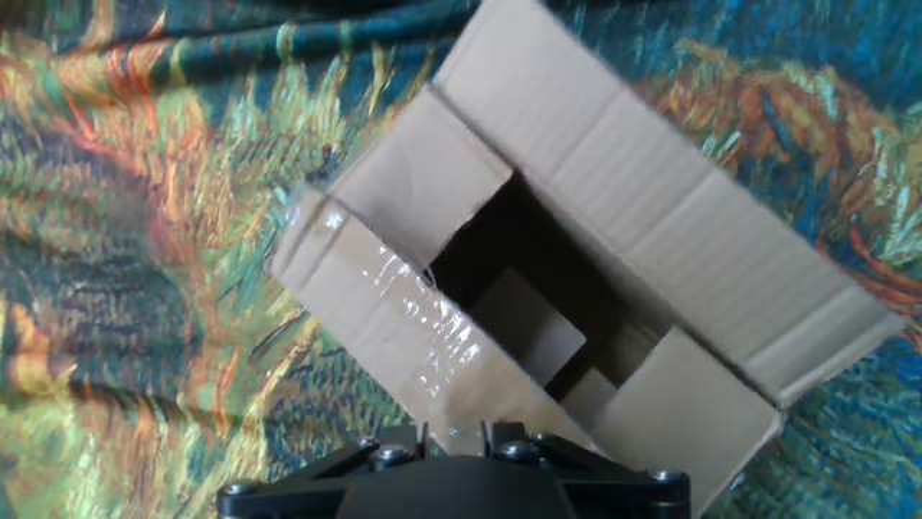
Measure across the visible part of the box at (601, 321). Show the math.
Actual size ≈ 20.2 cm
Edges: (387, 134), (752, 453)
Size in pixels = √((752 - 387)² + (453 - 134)²) = 485 px
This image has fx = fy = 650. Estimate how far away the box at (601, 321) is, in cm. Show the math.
Distance from the camera = focal length × actual size / size in pixels = 650 × 20.2 / 485 = 27.1 cm
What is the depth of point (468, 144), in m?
0.283
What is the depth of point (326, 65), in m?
0.438
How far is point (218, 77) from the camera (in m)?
0.440
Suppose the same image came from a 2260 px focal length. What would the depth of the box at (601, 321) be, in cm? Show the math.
Distance from the camera = focal length × actual size / size in pixels = 2260 × 20.2 / 485 = 94.1 cm
